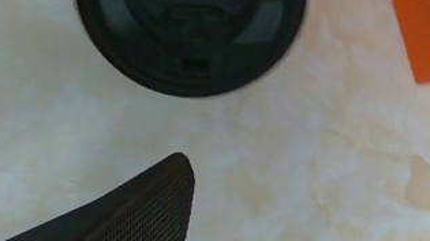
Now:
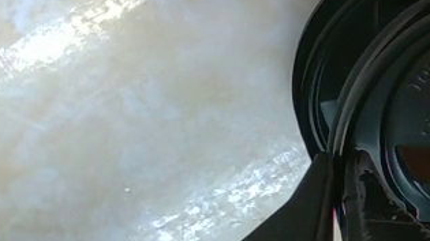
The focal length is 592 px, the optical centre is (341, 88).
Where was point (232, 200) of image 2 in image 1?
hidden
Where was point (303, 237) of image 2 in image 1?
on the gripper
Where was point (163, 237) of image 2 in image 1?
hidden
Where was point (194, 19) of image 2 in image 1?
hidden
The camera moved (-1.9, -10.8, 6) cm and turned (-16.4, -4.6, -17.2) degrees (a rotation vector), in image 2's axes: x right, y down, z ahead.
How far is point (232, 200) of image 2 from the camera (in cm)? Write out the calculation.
Match in image 1: hidden, so can't triangulate
Depth ≈ 22.6 cm
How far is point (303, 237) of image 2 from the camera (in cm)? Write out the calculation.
Match in image 1: it moves with the camera, so can't triangulate
Depth ≈ 8.9 cm
